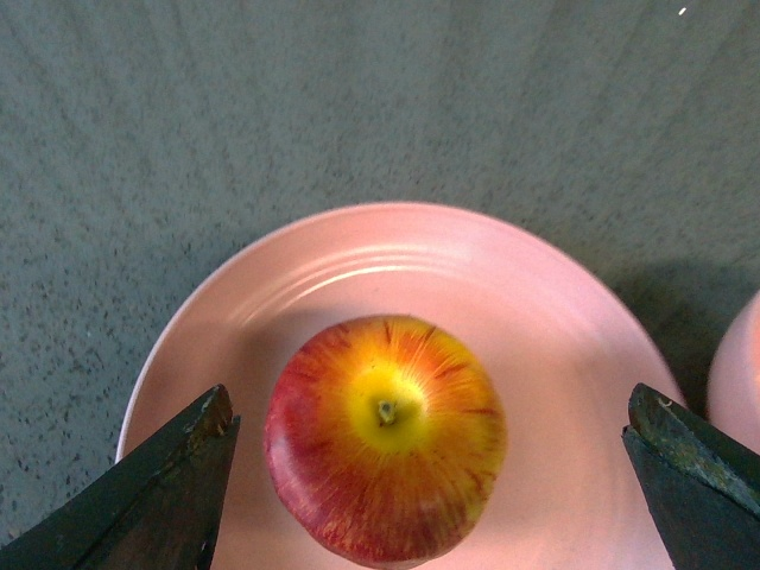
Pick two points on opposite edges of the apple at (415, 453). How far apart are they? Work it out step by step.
Real size ~ 6.3 cm
Edge pixels: (275, 389), (493, 489)
Size in the image = sqrt((493 - 275)**2 + (489 - 389)**2) = 240 px
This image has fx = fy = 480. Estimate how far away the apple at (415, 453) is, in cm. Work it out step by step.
Depth = focal length * real size / size in the image = 480 * 6.3 / 240 = 12.6 cm
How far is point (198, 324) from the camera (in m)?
0.18
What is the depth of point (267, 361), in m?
0.19
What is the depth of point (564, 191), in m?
0.27
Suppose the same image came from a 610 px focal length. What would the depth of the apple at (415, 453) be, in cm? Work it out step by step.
Depth = focal length * real size / size in the image = 610 * 6.3 / 240 = 16.0 cm
